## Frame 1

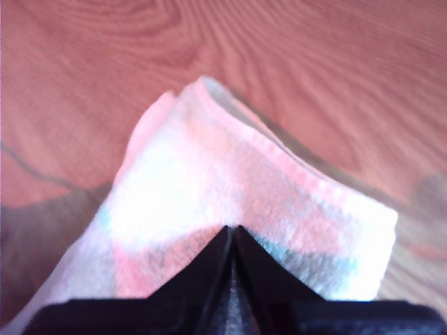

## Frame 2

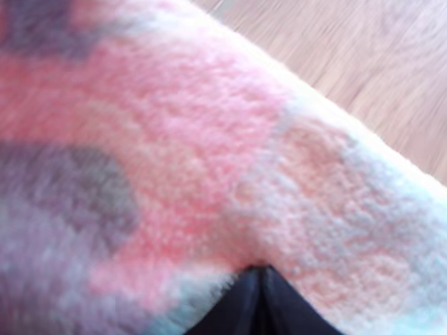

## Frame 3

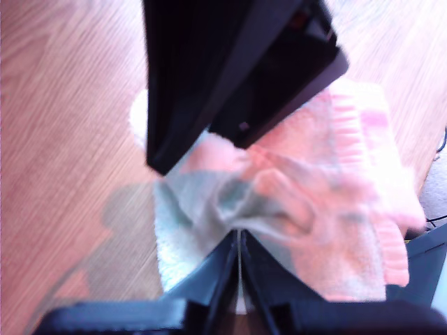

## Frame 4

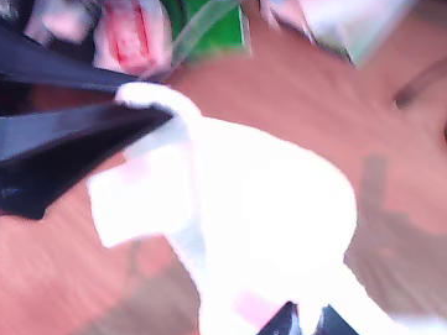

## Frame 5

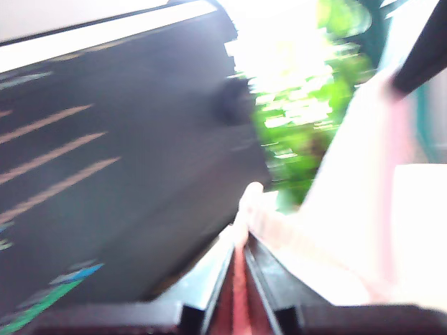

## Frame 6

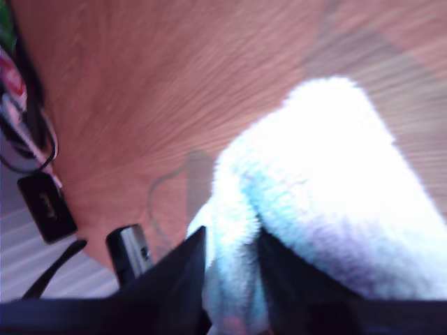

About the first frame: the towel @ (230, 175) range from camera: 14 centimeters
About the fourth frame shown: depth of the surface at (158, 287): 53 centimeters
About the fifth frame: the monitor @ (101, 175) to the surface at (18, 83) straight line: 11 centimeters
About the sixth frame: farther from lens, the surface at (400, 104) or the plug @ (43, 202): the plug @ (43, 202)
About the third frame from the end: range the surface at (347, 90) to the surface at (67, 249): 33 centimeters
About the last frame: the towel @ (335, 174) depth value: 10 centimeters
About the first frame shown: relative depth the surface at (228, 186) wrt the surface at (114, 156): -4 centimeters
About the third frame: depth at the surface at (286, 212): 18 centimeters
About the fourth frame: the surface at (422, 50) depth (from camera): 56 centimeters
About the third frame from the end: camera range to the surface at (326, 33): 58 centimeters
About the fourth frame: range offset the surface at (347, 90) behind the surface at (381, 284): 12 centimeters
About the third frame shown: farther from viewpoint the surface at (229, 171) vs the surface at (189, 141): the surface at (229, 171)
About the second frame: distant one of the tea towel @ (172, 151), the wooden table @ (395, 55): the wooden table
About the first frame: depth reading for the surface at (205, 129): 15 centimeters
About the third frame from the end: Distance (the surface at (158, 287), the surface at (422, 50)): 35 centimeters
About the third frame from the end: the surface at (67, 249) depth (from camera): 60 centimeters
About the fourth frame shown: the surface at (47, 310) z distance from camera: 57 centimeters
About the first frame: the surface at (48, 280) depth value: 17 centimeters
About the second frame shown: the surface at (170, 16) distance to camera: 16 centimeters
